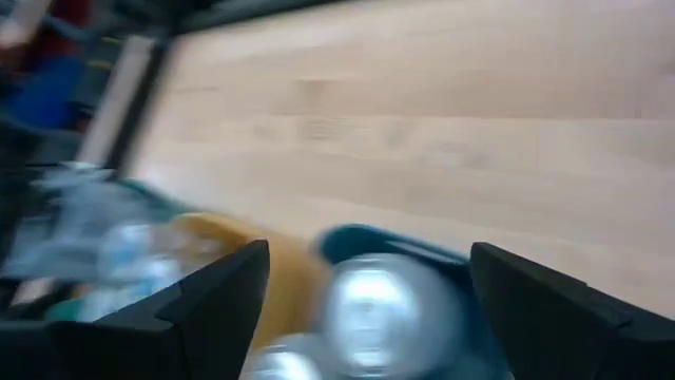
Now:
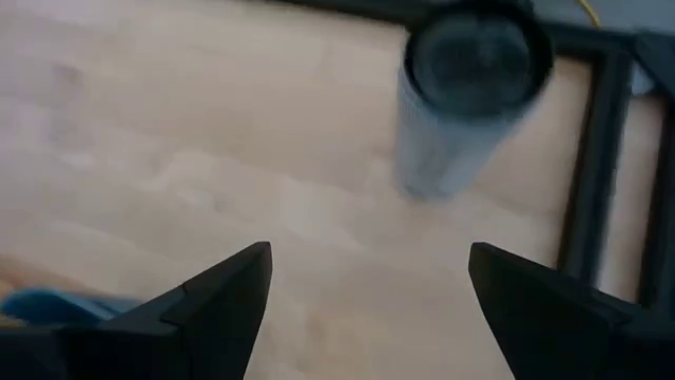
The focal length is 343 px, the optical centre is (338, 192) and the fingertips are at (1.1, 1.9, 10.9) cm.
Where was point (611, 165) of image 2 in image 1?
out of view
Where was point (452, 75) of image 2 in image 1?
out of view
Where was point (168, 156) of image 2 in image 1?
[413, 129]
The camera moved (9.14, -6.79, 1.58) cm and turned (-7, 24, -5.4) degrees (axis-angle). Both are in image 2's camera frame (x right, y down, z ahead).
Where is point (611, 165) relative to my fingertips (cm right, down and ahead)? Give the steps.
Same point in image 1: out of view, so can't triangulate
Depth ≈ 24.4 cm
Right of the camera ≈ 19.7 cm
Down from the camera ≈ -2.0 cm
From the fingertips = (right, down, depth) − fingertips = (19.7, -2.0, 24.4) − (1.1, 1.9, 10.9) = (18.6, -3.9, 13.5) cm
Between the fingers? no
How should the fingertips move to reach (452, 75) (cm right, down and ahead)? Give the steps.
Same point in image 1: out of view, so can't triangulate
Depth ≈ 13.1 cm
Right of the camera = (x − centre x) × depth ÷ focal length = (452 − 338) × 13.1 ÷ 343 = 4.4 cm
Down from the camera = (y − centre y) × depth ÷ focal length = (75 − 192) × 13.1 ÷ 343 = -4.5 cm
From the fingertips = (right, down, depth) − fingertips = (4.4, -4.5, 13.1) − (1.1, 1.9, 10.9) = (3.3, -6.4, 2.2) cm
Between the fingers? no
